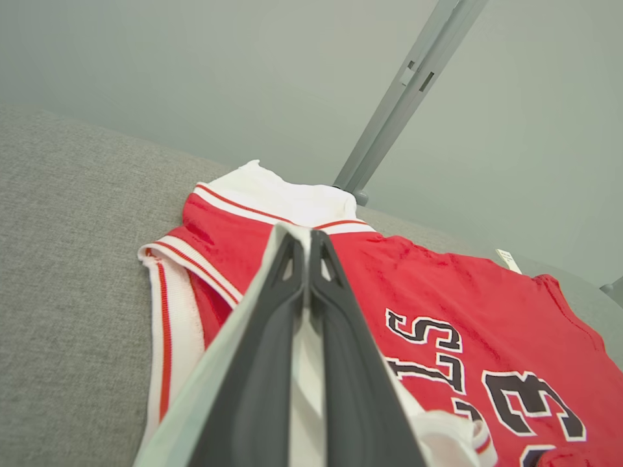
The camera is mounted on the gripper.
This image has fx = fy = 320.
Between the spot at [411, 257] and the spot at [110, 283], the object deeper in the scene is the spot at [411, 257].
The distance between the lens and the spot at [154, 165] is 24.6 cm.
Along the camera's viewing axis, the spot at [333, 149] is 60.8 cm out.
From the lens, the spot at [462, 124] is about 61.9 cm away.
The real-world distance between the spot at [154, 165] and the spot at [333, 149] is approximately 41.4 cm.
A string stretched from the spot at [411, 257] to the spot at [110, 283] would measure 23.6 cm.
